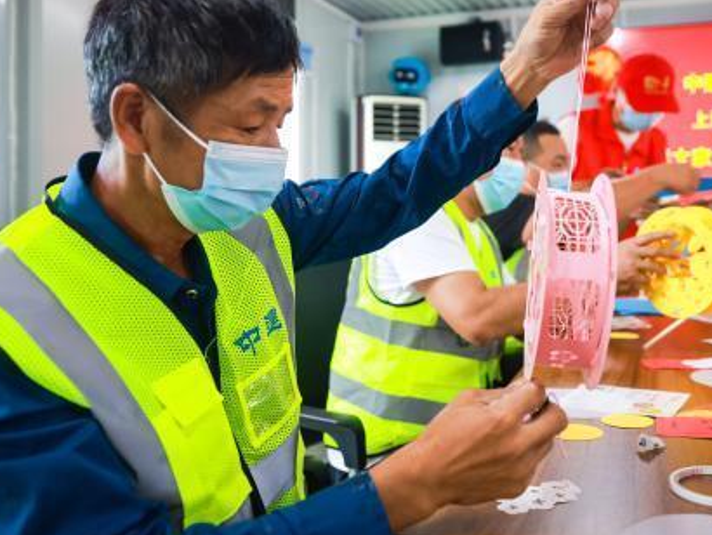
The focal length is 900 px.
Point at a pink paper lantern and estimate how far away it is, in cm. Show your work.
Position in the image: (572, 280)
Edges: (565, 367), (579, 191)
Apparent size = √((579 - 565)² + (367 - 191)²) = 177 px
Real size ≈ 14.8 cm
Depth = focal length × real size / apparent size = 900 × 14.8 / 177 = 75.3 cm
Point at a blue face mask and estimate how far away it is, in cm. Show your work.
Position in the image: (224, 184)
Edges: (164, 197), (283, 171)
Apparent size = √((283 - 164)² + (197 - 171)²) = 122 px
Real size ≈ 11.7 cm
Depth = focal length × real size / apparent size = 900 × 11.7 / 122 = 86.3 cm
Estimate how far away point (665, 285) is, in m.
1.271
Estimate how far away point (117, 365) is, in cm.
74.1
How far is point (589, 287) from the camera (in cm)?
74.6
